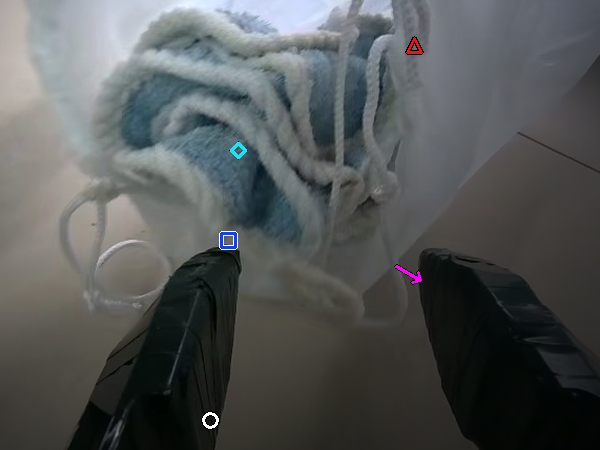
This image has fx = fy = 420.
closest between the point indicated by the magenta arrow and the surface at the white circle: The surface at the white circle
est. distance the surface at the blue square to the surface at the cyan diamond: 2 cm
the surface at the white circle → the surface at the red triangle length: 10 cm
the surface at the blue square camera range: 11 cm
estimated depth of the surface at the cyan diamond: 10 cm
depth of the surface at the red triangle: 11 cm
